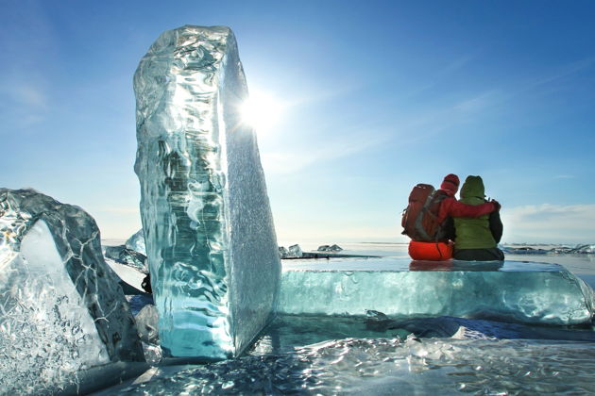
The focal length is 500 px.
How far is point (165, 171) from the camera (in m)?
2.61
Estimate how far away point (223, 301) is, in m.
2.56
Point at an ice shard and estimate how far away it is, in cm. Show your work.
Position in the image: (202, 195)
Endpoints: (185, 25), (219, 356)
Size in the image = sqrt((219 - 185)^2 + (356 - 25)^2) = 333 px
Real size ≈ 173.0 cm
Depth = focal length * real size / size in the image = 500 * 173.0 / 333 = 259.8 cm
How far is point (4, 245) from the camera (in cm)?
234.7
